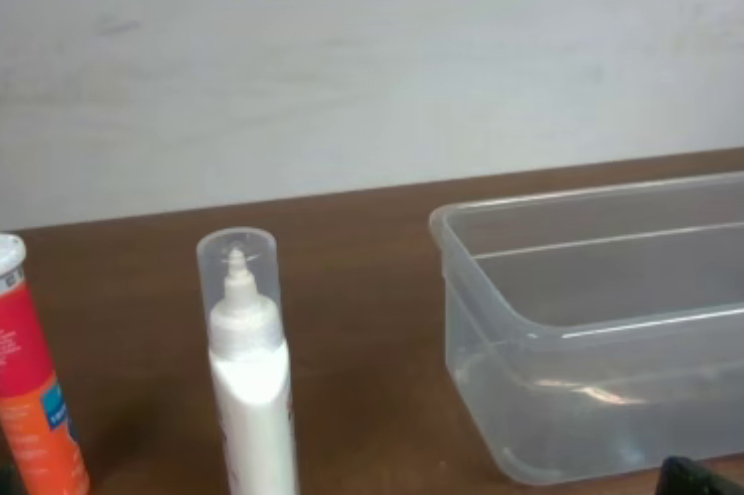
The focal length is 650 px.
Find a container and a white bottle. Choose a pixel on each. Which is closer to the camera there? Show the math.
Container: pixel (703, 317), depth ≈ 26.6 cm
White bottle: pixel (247, 334), depth ≈ 23.9 cm
Compare the depths: 23.9 < 26.6
Closer: white bottle
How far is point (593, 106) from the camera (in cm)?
66.6
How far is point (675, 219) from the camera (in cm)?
39.1
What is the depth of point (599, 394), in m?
0.281
